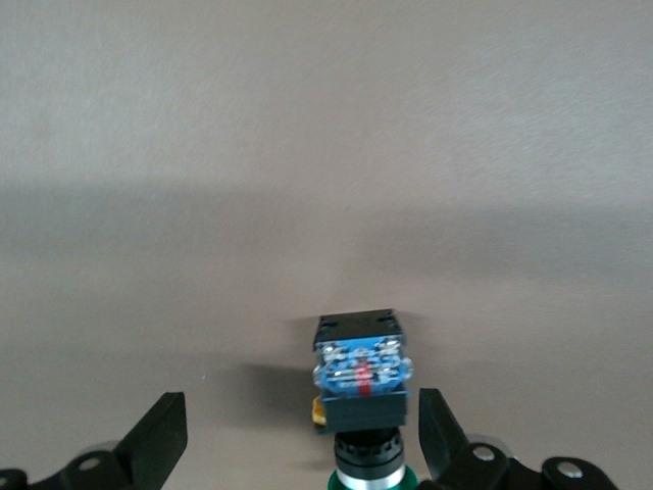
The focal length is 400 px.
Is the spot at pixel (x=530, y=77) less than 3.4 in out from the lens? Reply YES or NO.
NO

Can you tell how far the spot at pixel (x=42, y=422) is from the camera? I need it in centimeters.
18.0 cm

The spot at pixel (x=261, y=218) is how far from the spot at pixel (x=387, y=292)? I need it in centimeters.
6.2 cm

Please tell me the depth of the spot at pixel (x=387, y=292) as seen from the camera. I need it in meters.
0.171 m

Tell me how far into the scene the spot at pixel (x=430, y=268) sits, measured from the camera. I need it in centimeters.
16.8 cm

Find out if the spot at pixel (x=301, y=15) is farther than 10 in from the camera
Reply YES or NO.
NO

